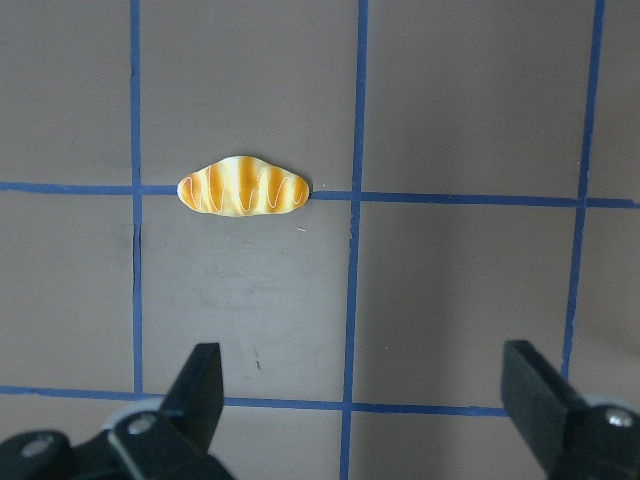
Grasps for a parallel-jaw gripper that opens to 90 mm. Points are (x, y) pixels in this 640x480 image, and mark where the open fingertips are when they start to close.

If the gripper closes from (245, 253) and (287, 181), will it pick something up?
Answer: No

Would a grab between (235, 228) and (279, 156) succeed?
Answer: Yes

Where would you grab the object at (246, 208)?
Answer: [[245, 146], [247, 224]]

